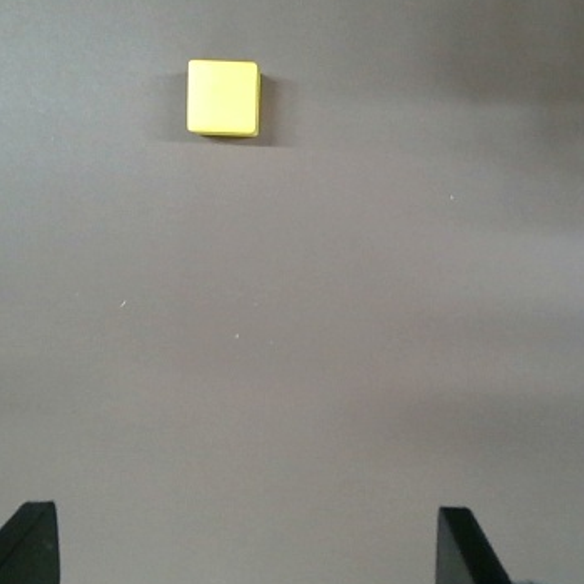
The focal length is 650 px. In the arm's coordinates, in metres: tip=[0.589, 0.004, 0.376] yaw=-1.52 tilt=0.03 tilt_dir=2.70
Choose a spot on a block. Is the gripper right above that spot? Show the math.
Block: pixel (222, 85)
Where the gripper would land: (286, 293)
Error right in the image ~ -0.043 m
Error up in the image ~ 0.159 m
Image right, in the arm's axes = (cos(yaw), sin(yaw)) = (cos(-1.52), sin(-1.52)) = (0.051, -0.999)
Image up, in the arm's axes = (-sin(yaw), cos(yaw)) = (0.999, 0.051)
Move = error right * image right + error up * image up = -0.043 * (0.051, -0.999) + 0.159 * (0.999, 0.051) = (0.157, 0.051) m
Goal = tip + move = (0.589, 0.004) + (0.157, 0.051) = (0.746, 0.055) m
Distance to move = sqrt(0.157**2 + 0.051**2) = 0.165 m
Lined up (within 0.02 m)? 0.165 >= 0.02, so no
